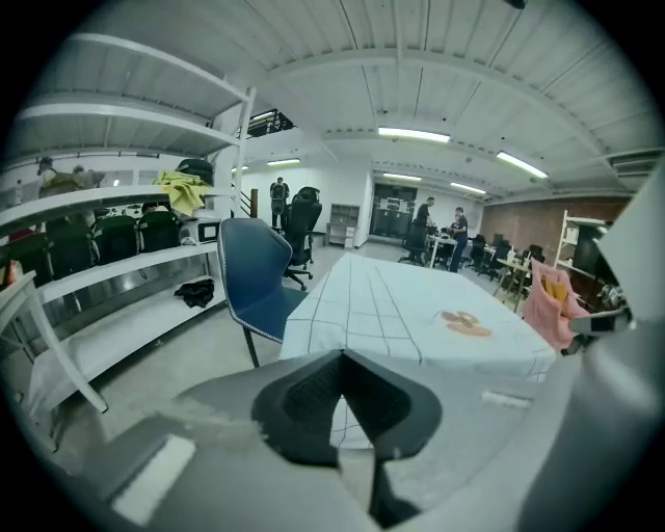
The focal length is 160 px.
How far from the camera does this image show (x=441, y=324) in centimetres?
30.5

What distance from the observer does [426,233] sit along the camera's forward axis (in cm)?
347.2

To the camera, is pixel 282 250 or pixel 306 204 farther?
pixel 306 204

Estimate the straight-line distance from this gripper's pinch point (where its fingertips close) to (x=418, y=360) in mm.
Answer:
180

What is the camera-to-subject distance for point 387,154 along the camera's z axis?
3.730 metres

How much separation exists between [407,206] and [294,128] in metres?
4.193

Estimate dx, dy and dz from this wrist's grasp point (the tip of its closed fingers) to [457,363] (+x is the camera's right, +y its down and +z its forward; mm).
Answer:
(194, 105, 91)

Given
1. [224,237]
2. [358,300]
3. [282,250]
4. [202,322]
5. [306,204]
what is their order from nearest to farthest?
[358,300], [224,237], [282,250], [202,322], [306,204]

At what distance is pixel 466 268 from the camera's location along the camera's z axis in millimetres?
3973

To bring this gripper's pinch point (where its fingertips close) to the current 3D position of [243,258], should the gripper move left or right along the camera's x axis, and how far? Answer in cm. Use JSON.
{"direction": "left", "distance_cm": 40.4}

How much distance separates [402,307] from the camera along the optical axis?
0.368m

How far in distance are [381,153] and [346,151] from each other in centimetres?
101.6

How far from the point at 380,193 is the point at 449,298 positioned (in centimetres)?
554.1

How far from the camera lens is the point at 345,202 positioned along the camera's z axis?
4474 millimetres

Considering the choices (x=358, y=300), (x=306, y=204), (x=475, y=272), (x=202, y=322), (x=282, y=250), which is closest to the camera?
(x=358, y=300)

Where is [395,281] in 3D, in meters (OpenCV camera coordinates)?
(0.207, 0.043, 0.535)

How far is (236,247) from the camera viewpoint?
575 mm

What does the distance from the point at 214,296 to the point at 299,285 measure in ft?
3.425

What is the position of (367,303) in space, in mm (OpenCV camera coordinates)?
(72, 83, 362)

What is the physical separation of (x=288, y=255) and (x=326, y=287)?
54.9 cm

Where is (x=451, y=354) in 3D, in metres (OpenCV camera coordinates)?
(0.200, 0.150, 0.218)

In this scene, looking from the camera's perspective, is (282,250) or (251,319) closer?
(251,319)

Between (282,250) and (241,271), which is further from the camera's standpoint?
(282,250)

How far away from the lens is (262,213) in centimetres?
510.0

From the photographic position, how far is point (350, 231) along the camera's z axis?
4.473 metres

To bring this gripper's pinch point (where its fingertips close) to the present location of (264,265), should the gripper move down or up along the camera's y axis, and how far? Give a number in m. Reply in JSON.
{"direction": "up", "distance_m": 0.071}

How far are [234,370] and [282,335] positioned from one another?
0.568 m
